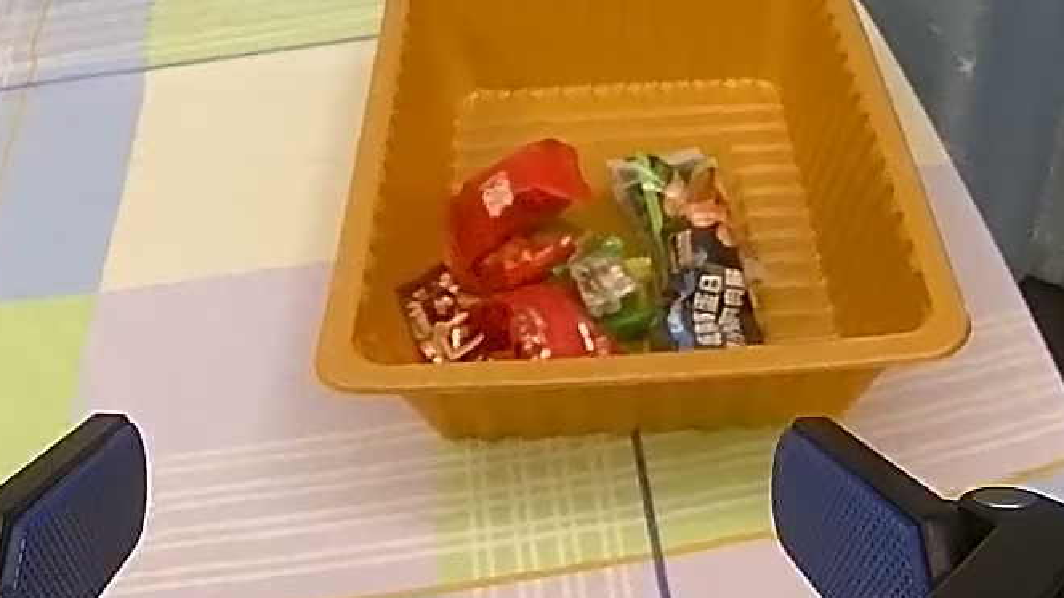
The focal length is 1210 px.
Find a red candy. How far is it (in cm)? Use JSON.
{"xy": [511, 199], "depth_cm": 50.0}
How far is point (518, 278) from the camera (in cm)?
47.6
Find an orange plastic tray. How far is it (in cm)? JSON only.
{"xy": [725, 47], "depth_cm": 59.4}
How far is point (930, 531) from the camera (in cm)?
9.1
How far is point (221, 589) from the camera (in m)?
0.401
